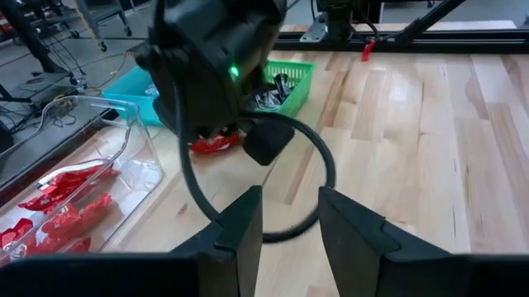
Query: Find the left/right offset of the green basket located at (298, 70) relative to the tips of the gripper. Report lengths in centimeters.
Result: right: 4.4 centimeters
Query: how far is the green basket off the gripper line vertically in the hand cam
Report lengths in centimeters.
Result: up: 2.8 centimeters
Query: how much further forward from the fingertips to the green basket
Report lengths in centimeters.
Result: about 39.3 centimeters
